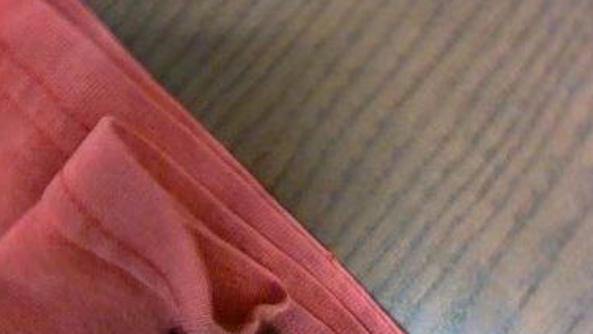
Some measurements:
The spot at column 559, row 2 is how far from the camera?
Options: 4.6 centimetres | 7.2 centimetres | 11.2 centimetres
11.2 centimetres
How much distance separates the camera from the spot at column 183, row 14?
Options: 10.2 centimetres | 18.9 centimetres | 34.9 centimetres | 64.5 centimetres
10.2 centimetres
is the spot at column 226, row 51 closer than 5 centimetres to the camera
Options: Yes | No
No
